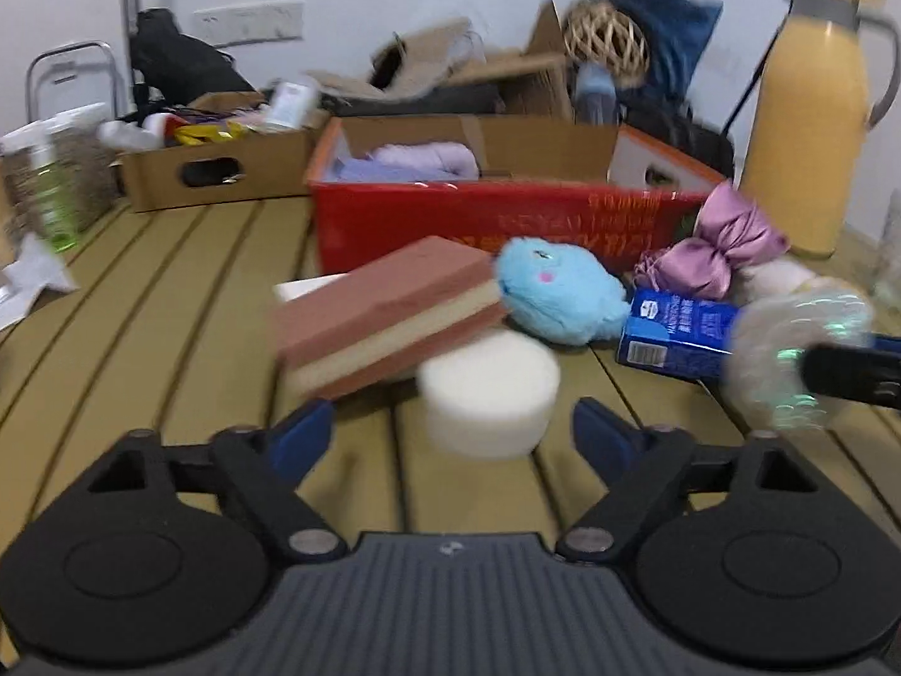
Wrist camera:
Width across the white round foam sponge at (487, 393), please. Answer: Approx. 0.057 m
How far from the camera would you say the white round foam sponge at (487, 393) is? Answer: Approx. 0.188 m
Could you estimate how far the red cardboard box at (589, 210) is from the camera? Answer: Approx. 0.312 m
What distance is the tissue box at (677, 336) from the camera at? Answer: Approx. 0.240 m
